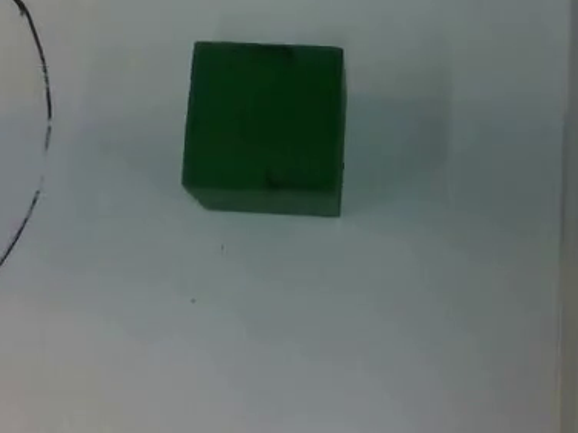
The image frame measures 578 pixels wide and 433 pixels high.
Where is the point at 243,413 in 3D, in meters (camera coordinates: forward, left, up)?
(0.326, 0.015, -0.068)

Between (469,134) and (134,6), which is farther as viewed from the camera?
(134,6)

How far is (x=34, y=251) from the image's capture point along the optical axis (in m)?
0.35

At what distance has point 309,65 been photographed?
29.2 cm

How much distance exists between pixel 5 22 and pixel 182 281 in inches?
4.84

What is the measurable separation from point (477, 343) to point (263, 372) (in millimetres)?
75

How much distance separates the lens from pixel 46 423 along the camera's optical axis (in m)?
0.33

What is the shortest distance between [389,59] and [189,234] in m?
0.10

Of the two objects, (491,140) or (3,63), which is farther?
(3,63)

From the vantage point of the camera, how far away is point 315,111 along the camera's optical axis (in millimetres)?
289

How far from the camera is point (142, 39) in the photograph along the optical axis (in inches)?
14.04

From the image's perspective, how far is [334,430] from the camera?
0.32m

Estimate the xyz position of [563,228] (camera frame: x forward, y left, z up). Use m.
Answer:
(0.326, -0.097, -0.004)

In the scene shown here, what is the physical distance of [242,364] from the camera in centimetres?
33.0

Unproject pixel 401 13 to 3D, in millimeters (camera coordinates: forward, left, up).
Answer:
(347, -42, 76)

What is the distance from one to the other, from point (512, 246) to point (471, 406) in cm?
5.7

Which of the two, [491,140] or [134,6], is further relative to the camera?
[134,6]

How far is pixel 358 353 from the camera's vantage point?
1.068 ft

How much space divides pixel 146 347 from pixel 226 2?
5.20 inches

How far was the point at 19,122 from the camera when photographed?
35.6cm

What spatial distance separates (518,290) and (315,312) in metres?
0.07
